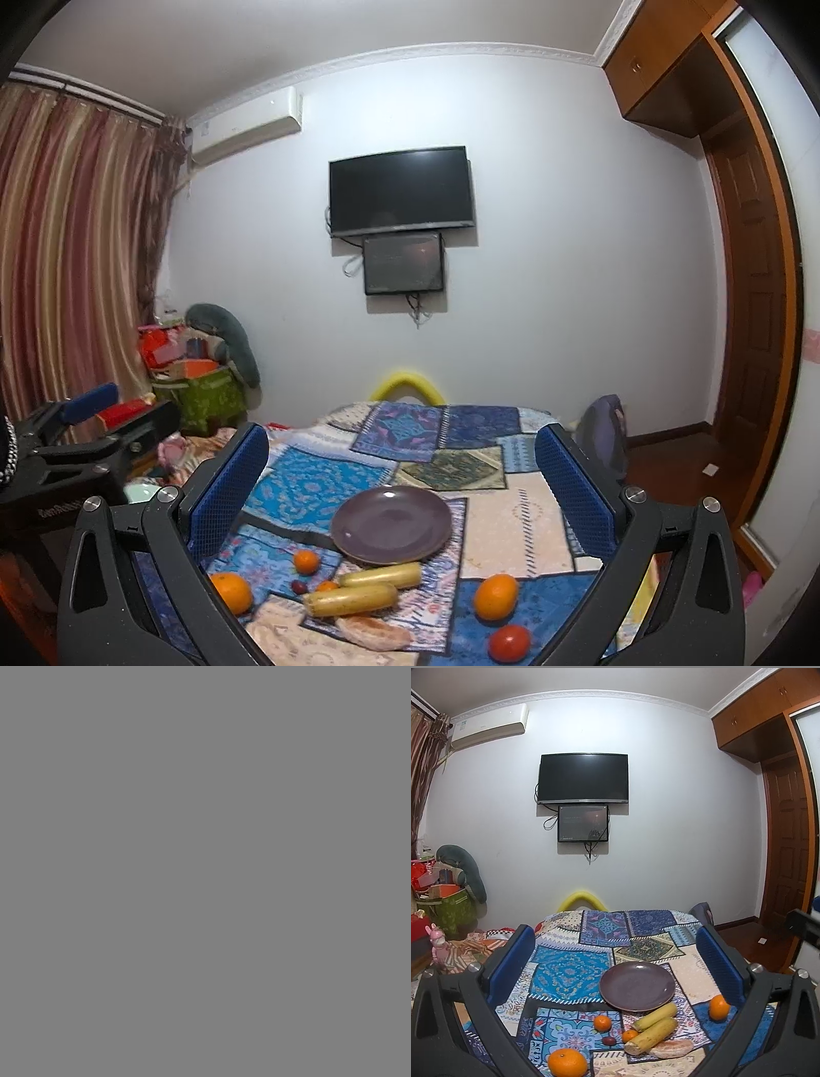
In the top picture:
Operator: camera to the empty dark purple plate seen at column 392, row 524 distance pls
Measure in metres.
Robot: 0.461 m
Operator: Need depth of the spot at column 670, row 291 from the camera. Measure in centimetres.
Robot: 132.9 cm
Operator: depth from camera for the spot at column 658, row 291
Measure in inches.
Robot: 53.0 in
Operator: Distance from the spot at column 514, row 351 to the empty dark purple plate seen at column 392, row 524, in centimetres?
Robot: 125.3 cm
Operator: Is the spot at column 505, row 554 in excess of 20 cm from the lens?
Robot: Yes
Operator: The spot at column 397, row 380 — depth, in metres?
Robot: 1.634 m
